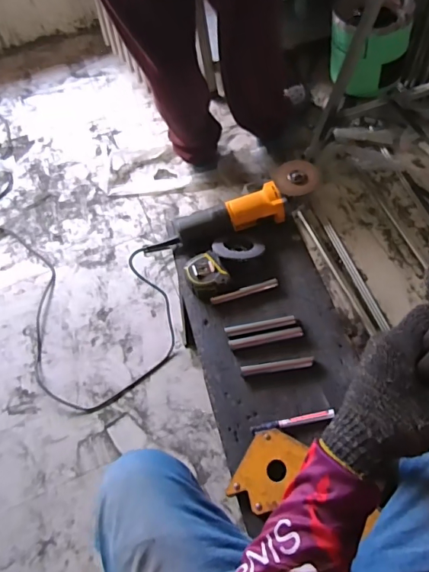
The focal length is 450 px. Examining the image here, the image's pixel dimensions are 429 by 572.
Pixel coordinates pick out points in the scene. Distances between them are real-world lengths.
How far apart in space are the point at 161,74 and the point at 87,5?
1048mm

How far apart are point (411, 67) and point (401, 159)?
36.4cm

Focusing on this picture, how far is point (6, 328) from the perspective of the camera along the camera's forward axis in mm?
1307

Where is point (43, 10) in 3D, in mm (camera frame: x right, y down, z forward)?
(-686, -1126, 1840)

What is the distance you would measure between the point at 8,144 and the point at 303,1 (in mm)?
1172

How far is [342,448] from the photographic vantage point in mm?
360

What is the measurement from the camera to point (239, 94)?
120.0 cm

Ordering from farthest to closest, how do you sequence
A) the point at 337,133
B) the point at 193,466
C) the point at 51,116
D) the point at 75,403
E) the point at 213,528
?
the point at 51,116 > the point at 337,133 > the point at 75,403 > the point at 193,466 > the point at 213,528

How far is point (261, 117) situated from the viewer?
1298 mm

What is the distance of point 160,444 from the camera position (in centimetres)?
109.5

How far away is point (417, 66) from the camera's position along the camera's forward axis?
1432 mm

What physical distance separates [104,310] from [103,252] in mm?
201

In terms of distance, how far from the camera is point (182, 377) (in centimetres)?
115.8

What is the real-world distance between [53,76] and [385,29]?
4.282ft

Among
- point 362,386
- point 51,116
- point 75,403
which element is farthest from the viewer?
point 51,116

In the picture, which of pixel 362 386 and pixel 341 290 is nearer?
pixel 362 386

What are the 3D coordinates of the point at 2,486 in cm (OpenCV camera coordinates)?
(-47.4, 45.1, 109.5)

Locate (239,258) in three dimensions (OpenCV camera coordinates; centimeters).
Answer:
(4.8, -5.2, 80.1)

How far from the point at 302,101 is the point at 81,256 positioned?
0.904m

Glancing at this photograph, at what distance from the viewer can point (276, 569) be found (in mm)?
351

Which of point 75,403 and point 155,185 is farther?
point 155,185

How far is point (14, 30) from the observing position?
186.4 cm

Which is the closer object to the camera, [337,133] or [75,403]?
[75,403]
